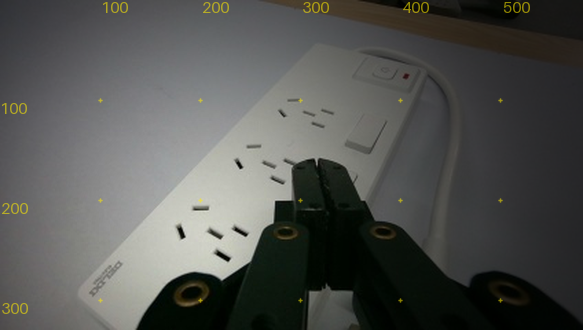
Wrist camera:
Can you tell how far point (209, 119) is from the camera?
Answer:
About 0.214 m.
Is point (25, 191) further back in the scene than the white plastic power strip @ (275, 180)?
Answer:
Yes.
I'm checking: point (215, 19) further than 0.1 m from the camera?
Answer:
Yes.
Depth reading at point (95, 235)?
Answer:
About 0.159 m.
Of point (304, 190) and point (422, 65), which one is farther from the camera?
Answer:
Point (422, 65).
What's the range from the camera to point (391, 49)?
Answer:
About 0.245 m.
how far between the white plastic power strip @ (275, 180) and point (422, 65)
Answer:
About 0.166 m.
